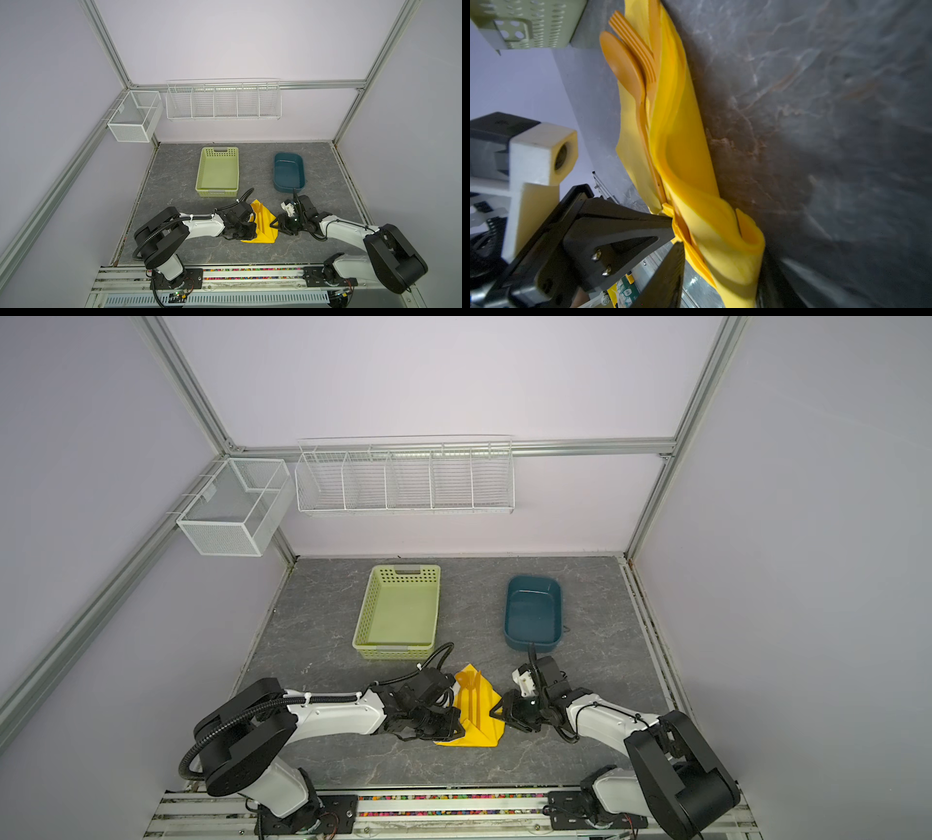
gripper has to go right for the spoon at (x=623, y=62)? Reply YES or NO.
NO
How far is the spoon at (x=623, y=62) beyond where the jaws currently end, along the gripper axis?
About 7.2 cm
